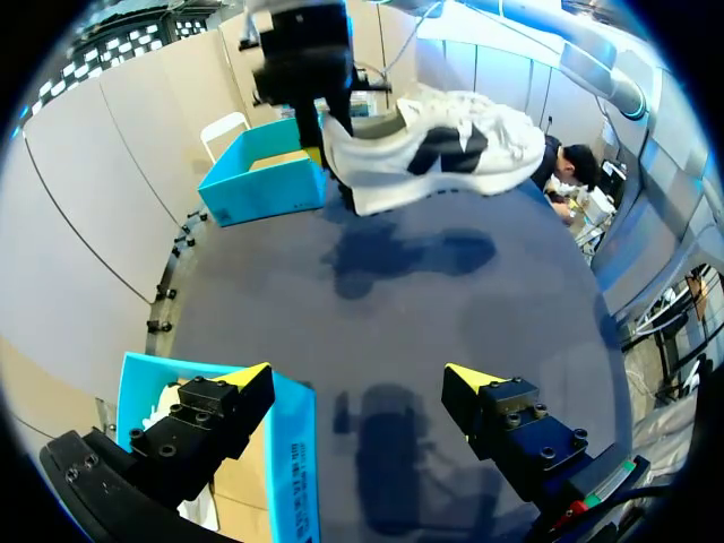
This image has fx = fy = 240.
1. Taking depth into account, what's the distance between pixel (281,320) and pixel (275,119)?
271.2 cm
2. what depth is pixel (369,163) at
22.2 cm
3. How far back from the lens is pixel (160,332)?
129.0 cm
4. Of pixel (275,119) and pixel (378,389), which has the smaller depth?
Pixel (378,389)
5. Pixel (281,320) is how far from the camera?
40.2 cm
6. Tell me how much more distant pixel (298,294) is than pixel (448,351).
8.6 cm
